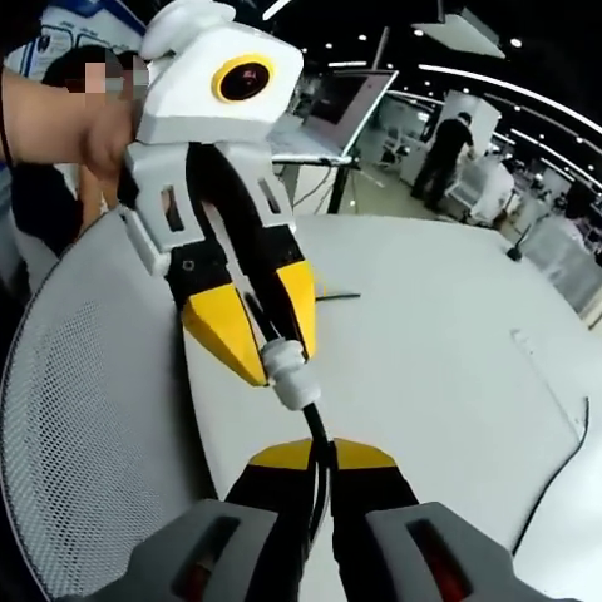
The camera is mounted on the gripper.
true length of the gland: 3.2 cm
the gland est. width: 1.9 cm
camera range to the gland: 11.3 cm
